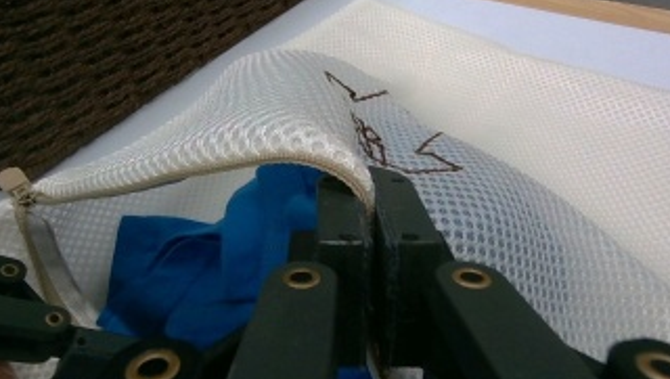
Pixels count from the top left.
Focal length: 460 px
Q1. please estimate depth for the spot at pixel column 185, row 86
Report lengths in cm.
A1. 32.1cm.

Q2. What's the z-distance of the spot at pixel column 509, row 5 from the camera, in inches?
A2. Its depth is about 15.2in.

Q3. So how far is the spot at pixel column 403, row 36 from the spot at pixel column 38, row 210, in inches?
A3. They're about 10.3in apart.

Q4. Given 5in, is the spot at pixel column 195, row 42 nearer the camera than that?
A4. no

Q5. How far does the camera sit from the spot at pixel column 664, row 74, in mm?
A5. That's 303mm.

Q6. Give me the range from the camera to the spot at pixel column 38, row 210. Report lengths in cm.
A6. 18.9cm or so.

